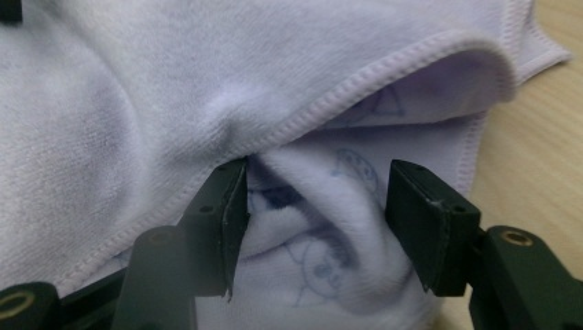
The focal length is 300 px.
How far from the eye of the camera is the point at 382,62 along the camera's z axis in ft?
0.255

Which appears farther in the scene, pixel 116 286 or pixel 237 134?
pixel 237 134

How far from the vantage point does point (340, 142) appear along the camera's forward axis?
0.349ft

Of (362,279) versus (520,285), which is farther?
(362,279)

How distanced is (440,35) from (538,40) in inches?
4.87

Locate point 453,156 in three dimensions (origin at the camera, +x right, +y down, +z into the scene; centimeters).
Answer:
(5.8, -0.3, 10.6)

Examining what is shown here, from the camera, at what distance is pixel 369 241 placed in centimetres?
8.7

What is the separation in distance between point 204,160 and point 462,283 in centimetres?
8.4

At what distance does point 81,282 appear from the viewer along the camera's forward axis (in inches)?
4.34

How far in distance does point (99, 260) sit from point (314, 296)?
8.3 cm

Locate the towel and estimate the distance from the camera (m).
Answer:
(206, 83), 0.101 m

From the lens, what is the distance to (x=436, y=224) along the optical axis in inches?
2.83

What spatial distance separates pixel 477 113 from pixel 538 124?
0.177 ft

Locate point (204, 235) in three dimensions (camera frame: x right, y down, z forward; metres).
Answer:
(-0.021, 0.017, 0.071)

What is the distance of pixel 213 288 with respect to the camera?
75 millimetres

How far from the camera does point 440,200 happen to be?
0.242 feet

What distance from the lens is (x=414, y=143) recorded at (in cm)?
11.2
